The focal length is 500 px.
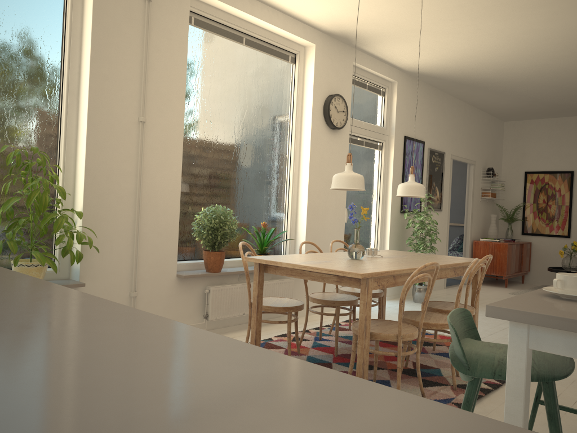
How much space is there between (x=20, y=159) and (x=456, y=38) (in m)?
4.17

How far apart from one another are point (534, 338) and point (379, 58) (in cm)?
511

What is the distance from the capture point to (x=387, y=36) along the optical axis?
5119mm

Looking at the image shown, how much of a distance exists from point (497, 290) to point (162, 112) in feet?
19.9

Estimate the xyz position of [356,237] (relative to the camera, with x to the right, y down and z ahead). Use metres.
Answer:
(0.46, 0.16, 3.40)

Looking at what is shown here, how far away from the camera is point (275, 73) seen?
4.86 metres

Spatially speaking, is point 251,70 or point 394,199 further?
point 394,199

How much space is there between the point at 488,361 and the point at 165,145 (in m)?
2.88

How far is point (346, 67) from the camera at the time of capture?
214 inches

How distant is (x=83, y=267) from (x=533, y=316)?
114 inches

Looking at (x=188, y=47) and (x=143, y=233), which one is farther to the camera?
(x=188, y=47)

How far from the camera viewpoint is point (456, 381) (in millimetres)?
3226

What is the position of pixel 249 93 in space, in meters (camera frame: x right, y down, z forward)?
(-0.36, -1.10, 4.62)

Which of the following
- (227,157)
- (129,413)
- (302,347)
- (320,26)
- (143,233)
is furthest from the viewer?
(320,26)

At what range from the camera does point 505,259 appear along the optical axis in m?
7.89

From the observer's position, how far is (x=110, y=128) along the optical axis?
135 inches

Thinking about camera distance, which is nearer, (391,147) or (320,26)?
(320,26)

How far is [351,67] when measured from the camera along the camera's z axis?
552cm

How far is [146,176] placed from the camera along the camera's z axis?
365 cm

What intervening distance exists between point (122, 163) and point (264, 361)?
328 centimetres

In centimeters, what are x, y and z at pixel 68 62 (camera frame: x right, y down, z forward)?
(-147, -100, 333)

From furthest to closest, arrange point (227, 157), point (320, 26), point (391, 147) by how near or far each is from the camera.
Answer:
point (391, 147) > point (320, 26) > point (227, 157)

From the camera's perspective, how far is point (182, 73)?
3.84 m
